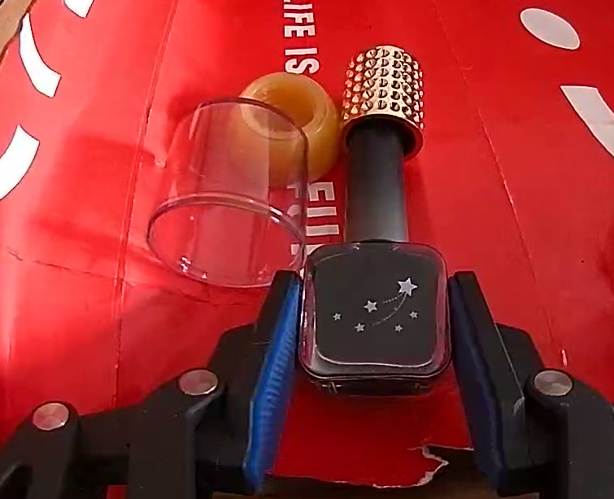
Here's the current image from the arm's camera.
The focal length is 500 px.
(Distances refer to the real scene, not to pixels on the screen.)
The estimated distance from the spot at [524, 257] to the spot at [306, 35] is 0.122 m.
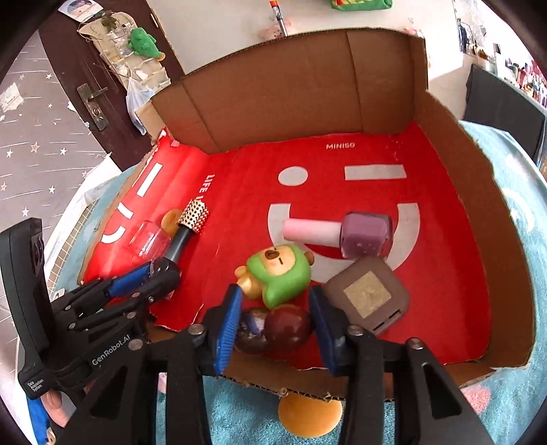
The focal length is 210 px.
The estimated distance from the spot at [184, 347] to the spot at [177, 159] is 0.288 m.
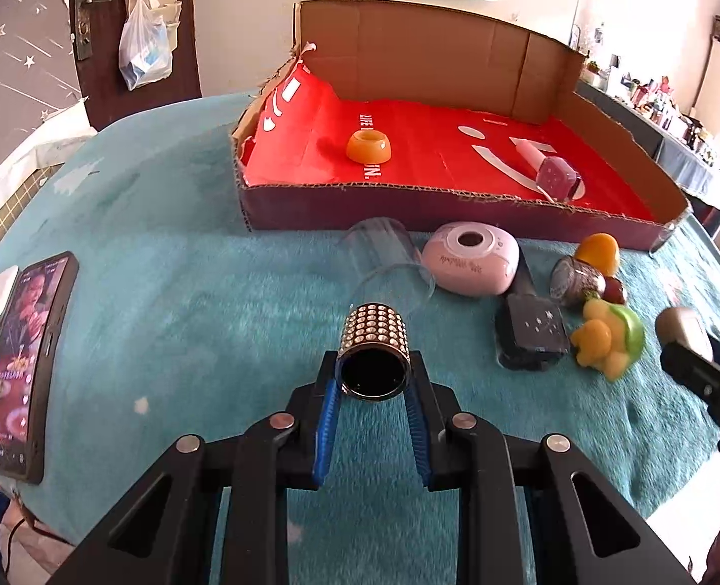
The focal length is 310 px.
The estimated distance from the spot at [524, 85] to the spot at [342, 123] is 0.260 m.
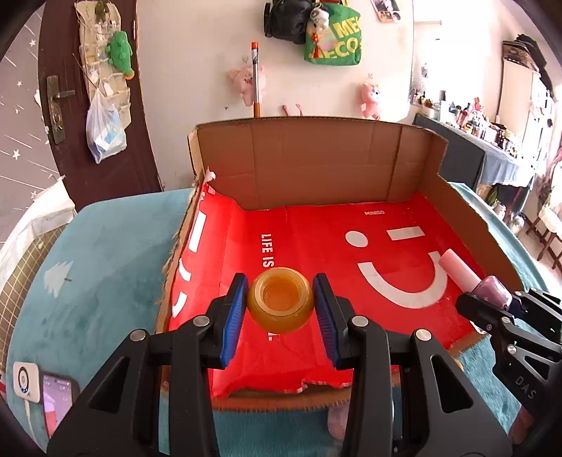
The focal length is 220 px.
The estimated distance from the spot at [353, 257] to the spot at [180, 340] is 0.228 m.
